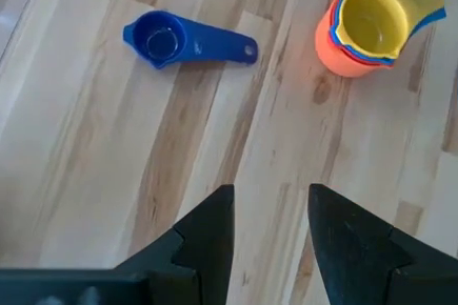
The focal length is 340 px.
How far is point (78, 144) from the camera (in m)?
0.327
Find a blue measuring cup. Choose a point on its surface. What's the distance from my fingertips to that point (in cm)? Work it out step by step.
Where the fingertips would meet: at (275, 201), depth ≈ 11.0 cm
Blue measuring cup: at (181, 43), depth ≈ 34.0 cm
Forward = object depth - fingertip depth = 34.0 - 11.0 = 23.0 cm
Right of the fingertips ≈ -7.3 cm
Down from the fingertips ≈ -11.7 cm
Straight-line distance = sqrt(forward^2 + right^2 + down^2) = sqrt(23.0^2 + (-7.3)^2 + (-11.7)^2) = 26.8 cm
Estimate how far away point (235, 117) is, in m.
0.356
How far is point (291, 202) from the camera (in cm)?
35.5
